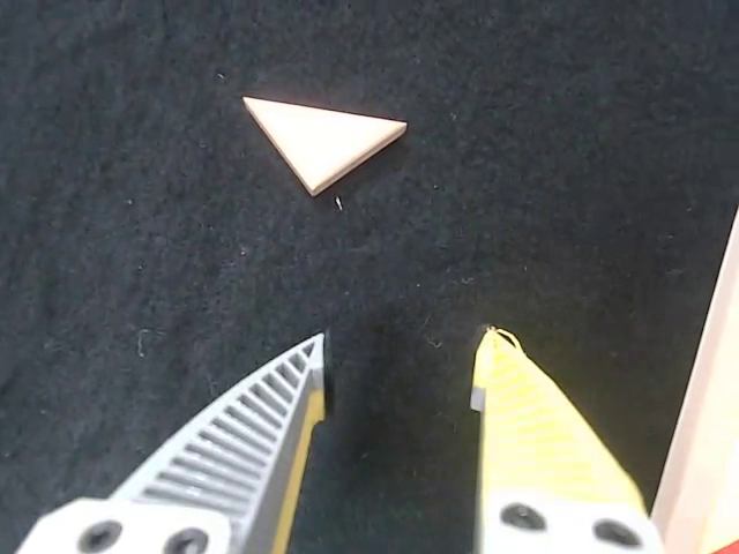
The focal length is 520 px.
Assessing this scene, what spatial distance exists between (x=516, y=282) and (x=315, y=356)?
0.227 feet

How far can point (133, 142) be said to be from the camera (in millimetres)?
163

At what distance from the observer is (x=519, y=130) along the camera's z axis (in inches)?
6.54

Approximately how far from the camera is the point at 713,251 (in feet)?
0.529

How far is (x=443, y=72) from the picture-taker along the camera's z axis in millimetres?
169

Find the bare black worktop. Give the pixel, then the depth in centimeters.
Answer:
(137, 290), 15.6 centimeters

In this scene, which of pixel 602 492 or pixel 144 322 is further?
pixel 144 322

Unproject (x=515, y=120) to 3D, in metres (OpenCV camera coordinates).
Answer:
(0.050, -0.047, 0.167)

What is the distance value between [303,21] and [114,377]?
0.124 metres

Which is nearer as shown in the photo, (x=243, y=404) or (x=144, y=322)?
(x=243, y=404)

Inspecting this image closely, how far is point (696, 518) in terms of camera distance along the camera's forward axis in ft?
0.468

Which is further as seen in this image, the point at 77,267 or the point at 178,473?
the point at 77,267

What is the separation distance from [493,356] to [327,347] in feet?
0.168

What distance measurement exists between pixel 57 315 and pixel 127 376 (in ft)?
0.091

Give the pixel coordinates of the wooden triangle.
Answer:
(323, 139)

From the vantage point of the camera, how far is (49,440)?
0.148 meters

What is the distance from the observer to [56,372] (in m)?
0.151

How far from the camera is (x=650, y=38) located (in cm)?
17.2

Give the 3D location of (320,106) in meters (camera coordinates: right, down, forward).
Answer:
(-0.012, -0.051, 0.165)

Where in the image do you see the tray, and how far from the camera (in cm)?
[706,427], 14.7 cm
